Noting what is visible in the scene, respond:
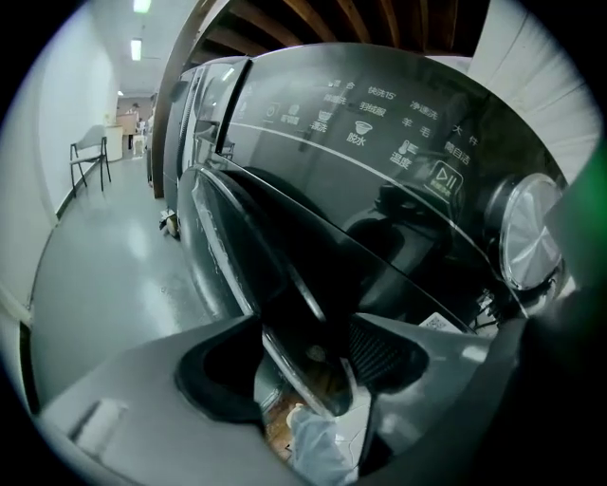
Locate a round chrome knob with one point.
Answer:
(526, 233)

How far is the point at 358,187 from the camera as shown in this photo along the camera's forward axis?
78 millimetres

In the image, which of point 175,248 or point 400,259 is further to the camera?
point 175,248

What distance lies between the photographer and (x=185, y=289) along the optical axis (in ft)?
2.033

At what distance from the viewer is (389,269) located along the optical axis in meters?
0.082

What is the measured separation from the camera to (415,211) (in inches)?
2.56

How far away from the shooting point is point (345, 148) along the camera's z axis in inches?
2.94

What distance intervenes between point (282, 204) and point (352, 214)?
57 mm

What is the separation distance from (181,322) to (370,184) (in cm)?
87.0

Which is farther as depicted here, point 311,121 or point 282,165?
point 282,165

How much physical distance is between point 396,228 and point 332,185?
4.7cm

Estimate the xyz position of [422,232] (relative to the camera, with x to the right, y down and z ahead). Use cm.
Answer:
(6.5, -0.7, 6.6)

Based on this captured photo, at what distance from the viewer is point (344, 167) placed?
0.079 metres

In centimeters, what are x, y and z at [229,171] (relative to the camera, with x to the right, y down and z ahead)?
(-8.6, -8.4, 14.3)

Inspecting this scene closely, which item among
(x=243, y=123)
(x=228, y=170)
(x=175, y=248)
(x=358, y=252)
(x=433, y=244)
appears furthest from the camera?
(x=175, y=248)

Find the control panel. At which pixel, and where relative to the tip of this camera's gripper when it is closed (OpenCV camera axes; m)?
(379, 122), offset (0.034, -0.121, -0.050)

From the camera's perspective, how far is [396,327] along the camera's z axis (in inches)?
2.13

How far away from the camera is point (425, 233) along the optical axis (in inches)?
2.57

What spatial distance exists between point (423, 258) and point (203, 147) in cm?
30.0
